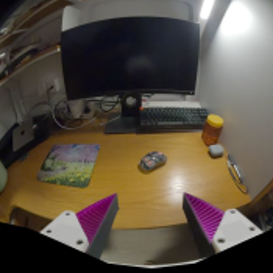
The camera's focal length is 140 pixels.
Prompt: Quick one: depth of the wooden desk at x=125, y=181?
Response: around 16.9 inches

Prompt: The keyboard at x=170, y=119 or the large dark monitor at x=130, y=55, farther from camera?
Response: the keyboard

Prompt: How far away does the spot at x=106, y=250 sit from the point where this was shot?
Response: around 31.4 inches

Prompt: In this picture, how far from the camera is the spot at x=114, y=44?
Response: around 16.4 inches

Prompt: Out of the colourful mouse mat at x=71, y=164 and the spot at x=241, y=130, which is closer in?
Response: the spot at x=241, y=130

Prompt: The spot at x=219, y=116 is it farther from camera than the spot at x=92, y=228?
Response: yes

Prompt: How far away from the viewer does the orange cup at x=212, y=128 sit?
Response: around 19.5 inches

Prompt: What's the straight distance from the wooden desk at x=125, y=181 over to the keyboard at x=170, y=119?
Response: around 13.8 inches

